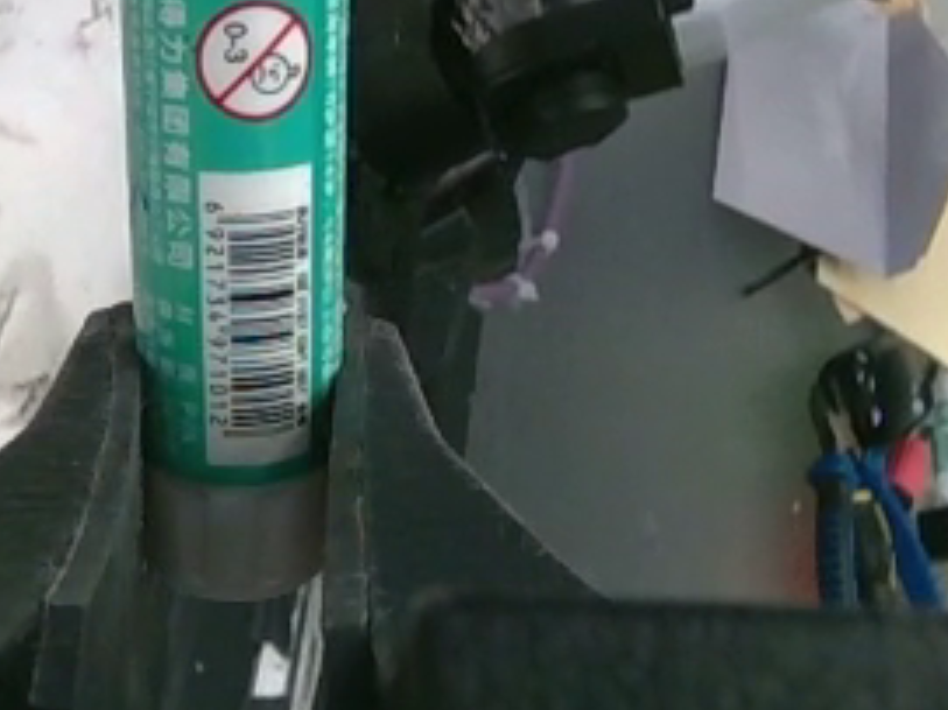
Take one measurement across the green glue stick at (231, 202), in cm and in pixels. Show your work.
Actual size ≈ 1.9 cm
Endpoints: (129, 206), (342, 199)
Size in the image = √((342 - 129)² + (206 - 199)²) = 213 px
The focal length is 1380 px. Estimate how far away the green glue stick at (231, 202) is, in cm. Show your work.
Depth = focal length × actual size / size in the image = 1380 × 1.9 / 213 = 12.3 cm
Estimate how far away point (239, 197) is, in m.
0.118
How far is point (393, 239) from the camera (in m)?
0.532
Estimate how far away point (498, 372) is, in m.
0.559
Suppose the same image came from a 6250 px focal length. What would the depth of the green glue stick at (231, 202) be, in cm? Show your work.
Depth = focal length × actual size / size in the image = 6250 × 1.9 / 213 = 55.8 cm
